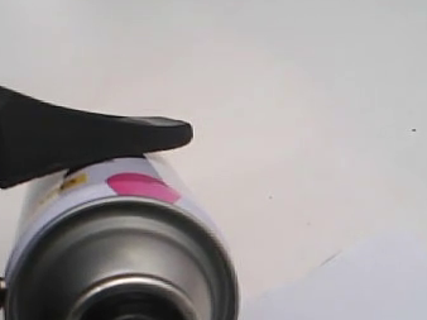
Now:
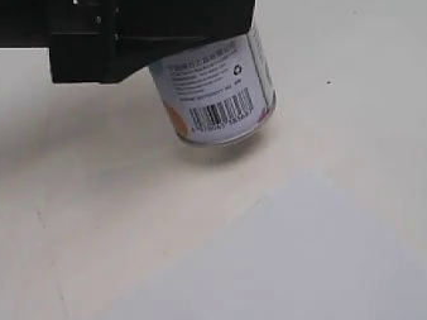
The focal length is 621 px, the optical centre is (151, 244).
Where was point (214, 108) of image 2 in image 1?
hidden
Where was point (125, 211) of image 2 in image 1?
hidden
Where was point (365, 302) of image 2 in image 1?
out of view
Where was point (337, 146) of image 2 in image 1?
out of view
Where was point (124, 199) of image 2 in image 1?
hidden
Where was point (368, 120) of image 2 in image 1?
out of view
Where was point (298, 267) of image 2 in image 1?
out of view
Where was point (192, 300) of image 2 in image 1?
out of view
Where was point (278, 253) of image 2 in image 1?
out of view
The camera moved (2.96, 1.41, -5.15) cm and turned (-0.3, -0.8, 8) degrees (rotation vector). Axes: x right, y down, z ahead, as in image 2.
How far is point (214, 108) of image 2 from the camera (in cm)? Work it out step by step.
Match in image 1: hidden, so can't triangulate
Depth ≈ 33.5 cm
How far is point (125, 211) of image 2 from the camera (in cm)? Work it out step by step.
Match in image 1: hidden, so can't triangulate
Depth ≈ 37.9 cm
